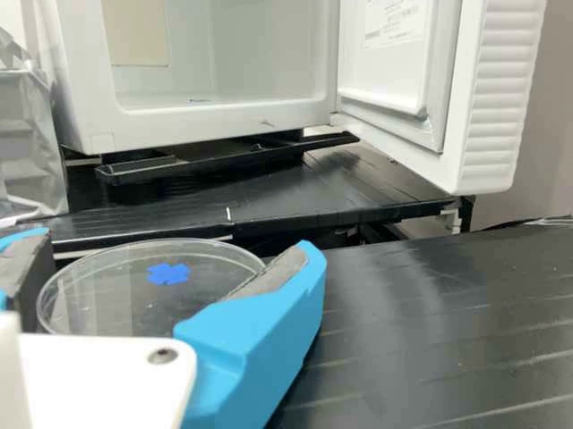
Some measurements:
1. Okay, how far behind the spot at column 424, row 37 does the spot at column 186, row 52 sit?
15.3 inches
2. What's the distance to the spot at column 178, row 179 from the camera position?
16.2 inches
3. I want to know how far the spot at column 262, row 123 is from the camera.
18.0 inches
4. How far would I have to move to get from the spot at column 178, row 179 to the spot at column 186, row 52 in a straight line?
13.0 inches
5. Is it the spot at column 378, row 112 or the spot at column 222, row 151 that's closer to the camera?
The spot at column 378, row 112
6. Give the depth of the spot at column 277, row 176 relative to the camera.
16.2 inches
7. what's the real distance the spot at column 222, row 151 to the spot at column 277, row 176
3.0 inches
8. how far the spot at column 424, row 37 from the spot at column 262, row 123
9.3 inches
